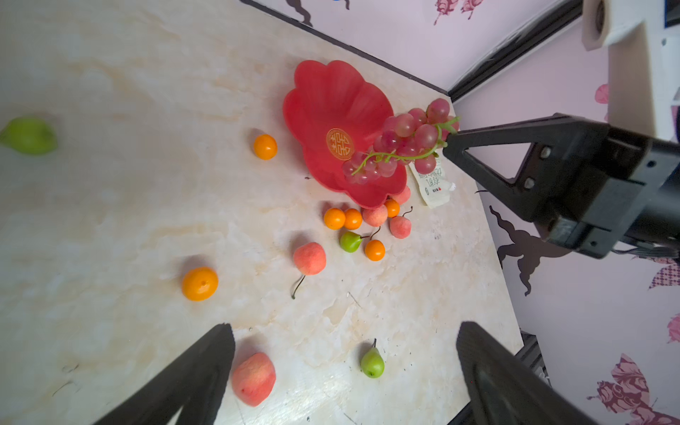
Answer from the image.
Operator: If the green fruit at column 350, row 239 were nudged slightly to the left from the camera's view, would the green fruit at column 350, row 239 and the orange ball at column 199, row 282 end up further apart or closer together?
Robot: closer together
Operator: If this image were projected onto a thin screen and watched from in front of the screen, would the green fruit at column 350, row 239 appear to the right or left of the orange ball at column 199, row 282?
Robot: right
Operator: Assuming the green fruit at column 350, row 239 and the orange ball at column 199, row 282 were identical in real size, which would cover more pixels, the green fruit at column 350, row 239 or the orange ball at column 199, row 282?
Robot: the orange ball
